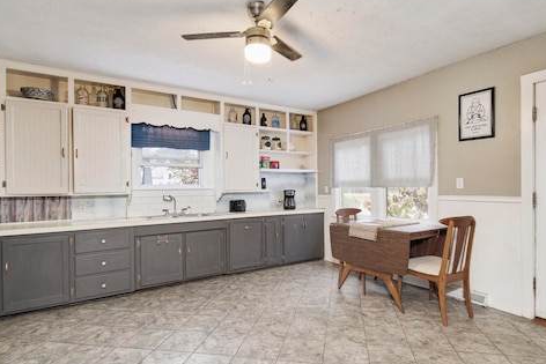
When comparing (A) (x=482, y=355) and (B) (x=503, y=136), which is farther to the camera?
(B) (x=503, y=136)

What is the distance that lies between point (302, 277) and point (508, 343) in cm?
215

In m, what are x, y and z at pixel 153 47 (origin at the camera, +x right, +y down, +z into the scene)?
(-1.03, -1.16, 2.80)

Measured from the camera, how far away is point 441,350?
6.51 feet

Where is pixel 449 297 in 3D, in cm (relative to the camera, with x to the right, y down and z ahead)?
(178, 117, 295)

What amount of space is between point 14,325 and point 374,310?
306 cm

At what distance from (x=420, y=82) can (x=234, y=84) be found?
2114 mm

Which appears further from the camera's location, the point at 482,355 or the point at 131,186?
the point at 131,186

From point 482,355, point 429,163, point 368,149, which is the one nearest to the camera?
point 482,355

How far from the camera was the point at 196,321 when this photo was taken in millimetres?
2585

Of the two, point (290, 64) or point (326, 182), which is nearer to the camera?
point (290, 64)

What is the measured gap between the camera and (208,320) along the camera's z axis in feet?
8.52

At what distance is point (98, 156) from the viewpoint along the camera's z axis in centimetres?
345

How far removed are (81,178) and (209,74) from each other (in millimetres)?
1735

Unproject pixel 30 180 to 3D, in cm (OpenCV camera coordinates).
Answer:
(-233, 0, 313)

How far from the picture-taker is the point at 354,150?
4174mm

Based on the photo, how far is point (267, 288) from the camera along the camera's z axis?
11.1 ft

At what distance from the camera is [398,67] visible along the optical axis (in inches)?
123

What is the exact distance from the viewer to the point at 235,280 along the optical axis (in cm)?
373

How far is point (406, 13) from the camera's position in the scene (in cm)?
218

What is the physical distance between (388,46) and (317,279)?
2613 mm

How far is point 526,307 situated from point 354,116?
284cm

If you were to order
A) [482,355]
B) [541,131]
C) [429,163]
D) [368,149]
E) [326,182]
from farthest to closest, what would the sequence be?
[326,182] → [368,149] → [429,163] → [541,131] → [482,355]
